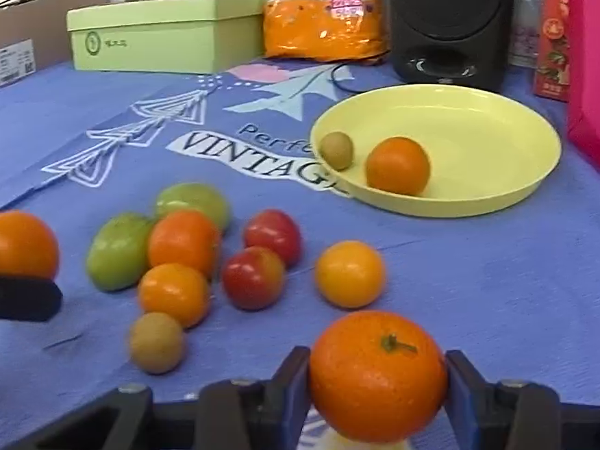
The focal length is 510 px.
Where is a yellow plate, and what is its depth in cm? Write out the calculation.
Location: (497, 133)
Edges: (310, 145), (560, 157)
Size in the image = sqrt((560 - 310)**2 + (157 - 145)**2) = 250 px
True size ~ 18.1 cm
Depth = focal length * true size / size in the image = 510 * 18.1 / 250 = 36.9 cm
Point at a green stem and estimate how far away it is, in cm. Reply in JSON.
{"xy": [390, 344], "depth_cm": 12.4}
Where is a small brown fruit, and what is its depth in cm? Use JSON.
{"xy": [336, 150], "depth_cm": 35.4}
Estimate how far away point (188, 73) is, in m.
0.56
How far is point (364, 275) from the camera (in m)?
0.24
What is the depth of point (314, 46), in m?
0.56
